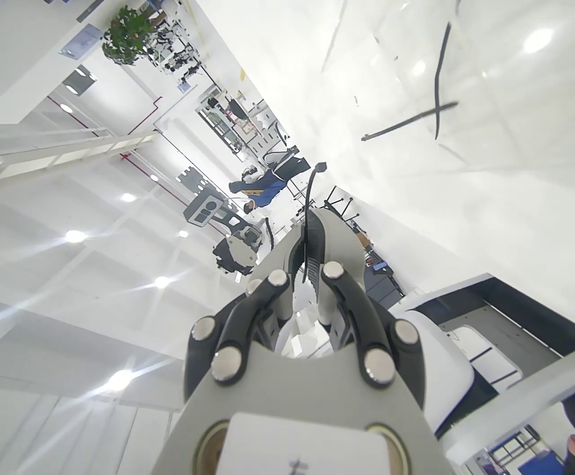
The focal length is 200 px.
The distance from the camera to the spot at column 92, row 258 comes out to 3.9 metres.
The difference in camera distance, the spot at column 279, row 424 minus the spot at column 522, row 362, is -0.4 metres.
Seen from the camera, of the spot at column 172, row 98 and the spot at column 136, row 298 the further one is the spot at column 172, row 98.
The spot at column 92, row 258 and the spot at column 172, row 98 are 4.1 metres apart.
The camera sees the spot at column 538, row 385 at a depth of 0.3 metres.
